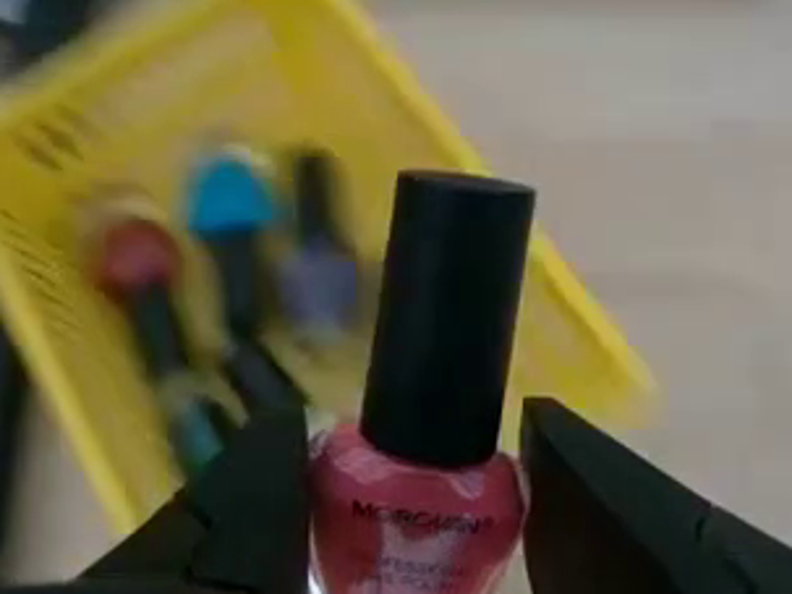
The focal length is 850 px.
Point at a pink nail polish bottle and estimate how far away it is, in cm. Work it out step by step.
Pixel: (419, 495)
Edges: (326, 434), (498, 438)
Size in pixels = sqrt((498 - 326)^2 + (438 - 434)^2) = 172 px
Physical size ≈ 1.8 cm
Distance from the camera = focal length * physical size / size in pixels = 850 * 1.8 / 172 = 8.9 cm
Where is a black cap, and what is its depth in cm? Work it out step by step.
Pixel: (453, 273)
Edges: (424, 464), (468, 177)
Size in pixels = sqrt((468 - 424)^2 + (464 - 177)^2) = 290 px
Physical size ≈ 2.8 cm
Distance from the camera = focal length * physical size / size in pixels = 850 * 2.8 / 290 = 8.2 cm
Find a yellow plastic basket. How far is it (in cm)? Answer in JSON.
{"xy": [257, 64], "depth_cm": 24.7}
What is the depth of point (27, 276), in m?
0.210
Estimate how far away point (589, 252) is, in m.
0.248
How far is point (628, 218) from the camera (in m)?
0.250
